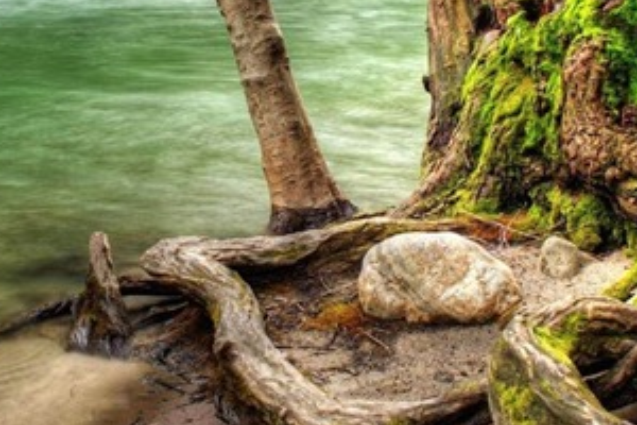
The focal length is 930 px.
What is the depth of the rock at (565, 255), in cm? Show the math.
Endpoints: (541, 243), (579, 273)
Physical size: about 19.4 cm
Size in pixels = sqrt((579 - 541)^2 + (273 - 243)^2) = 48 px
Depth = focal length * physical size / size in pixels = 930 * 19.4 / 48 = 375.9 cm
